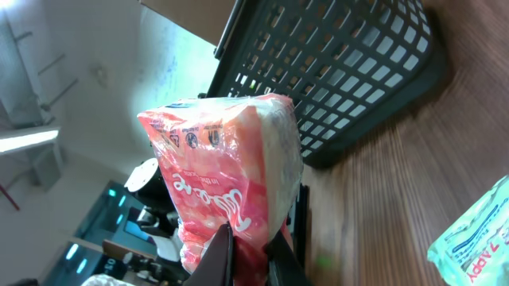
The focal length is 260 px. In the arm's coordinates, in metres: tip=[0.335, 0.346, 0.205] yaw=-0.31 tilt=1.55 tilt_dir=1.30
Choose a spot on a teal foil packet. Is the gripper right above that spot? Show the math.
Teal foil packet: pixel (469, 251)
Going straight down, the gripper lands at: (251, 236)
Gap right in the image ≈ 0.005 m
Gap up in the image ≈ 0.062 m (measured parallel to the ground, though from here the point appears below the landing spot)
Image right, in the arm's axes = (cos(yaw), sin(yaw)) = (cos(-0.31), sin(-0.31)) = (0.952, -0.305)
Image up, in the arm's axes = (-sin(yaw), cos(yaw)) = (0.305, 0.952)
Move = gap right × image right + gap up × image up = 0.005 × (0.952, -0.305) + 0.062 × (0.305, 0.952) = (0.024, 0.057) m
Target = tip + move = (0.335, 0.346) + (0.024, 0.057) = (0.359, 0.403) m
Distance to move = √(0.024² + 0.057²) = 0.062 m
Lined up (within 0.02 m)? 0.062 ≥ 0.02, so no
